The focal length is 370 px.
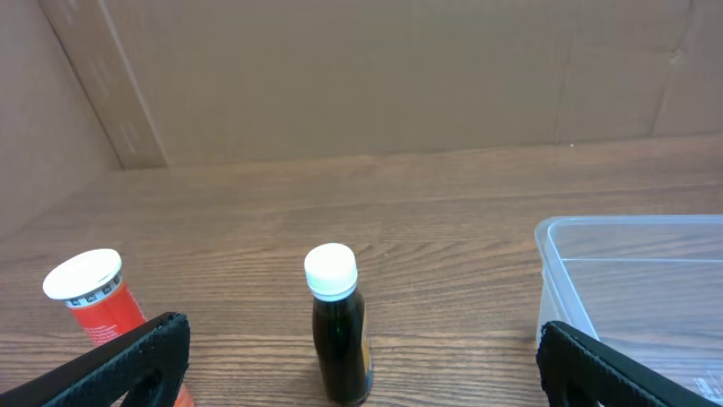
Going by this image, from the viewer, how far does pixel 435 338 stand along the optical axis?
289mm

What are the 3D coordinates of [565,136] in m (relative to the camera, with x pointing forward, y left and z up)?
(0.580, -0.321, 0.108)

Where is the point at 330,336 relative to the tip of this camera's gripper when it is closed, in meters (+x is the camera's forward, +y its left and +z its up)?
(0.120, 0.018, -0.044)

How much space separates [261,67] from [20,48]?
0.341m

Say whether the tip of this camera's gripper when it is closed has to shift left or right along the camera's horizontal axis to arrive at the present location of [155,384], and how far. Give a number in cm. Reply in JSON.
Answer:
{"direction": "left", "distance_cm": 4.6}

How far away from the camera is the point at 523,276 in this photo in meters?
0.338

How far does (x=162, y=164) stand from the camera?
66.3cm

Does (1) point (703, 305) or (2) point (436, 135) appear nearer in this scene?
(1) point (703, 305)

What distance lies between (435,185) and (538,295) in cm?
22.2

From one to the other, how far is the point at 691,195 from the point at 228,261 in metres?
0.539

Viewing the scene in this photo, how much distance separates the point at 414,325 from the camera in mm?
302

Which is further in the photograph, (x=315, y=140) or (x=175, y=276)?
(x=315, y=140)

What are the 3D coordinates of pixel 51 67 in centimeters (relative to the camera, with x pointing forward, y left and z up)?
(56.7, 48.7, 21.4)

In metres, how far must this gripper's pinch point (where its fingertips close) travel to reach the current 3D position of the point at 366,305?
0.237

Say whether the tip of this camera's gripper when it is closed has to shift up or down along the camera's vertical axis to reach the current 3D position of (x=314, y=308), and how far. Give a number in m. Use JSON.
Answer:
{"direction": "down", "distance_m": 0.028}

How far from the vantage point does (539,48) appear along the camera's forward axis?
517 mm

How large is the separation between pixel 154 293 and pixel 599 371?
1.299ft

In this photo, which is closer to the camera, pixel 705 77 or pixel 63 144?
pixel 705 77

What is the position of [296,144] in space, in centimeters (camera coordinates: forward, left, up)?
(62.2, 11.3, 10.2)

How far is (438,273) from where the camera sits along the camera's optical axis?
353 millimetres

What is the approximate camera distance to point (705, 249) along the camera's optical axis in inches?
9.29

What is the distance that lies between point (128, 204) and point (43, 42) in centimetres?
28.0

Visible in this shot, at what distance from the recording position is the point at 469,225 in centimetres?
41.6

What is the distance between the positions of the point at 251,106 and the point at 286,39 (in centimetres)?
12.3

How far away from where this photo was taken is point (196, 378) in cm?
27.8

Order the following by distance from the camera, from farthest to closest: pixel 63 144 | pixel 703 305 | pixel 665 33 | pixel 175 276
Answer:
pixel 63 144 > pixel 665 33 > pixel 175 276 > pixel 703 305

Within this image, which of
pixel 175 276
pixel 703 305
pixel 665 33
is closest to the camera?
pixel 703 305
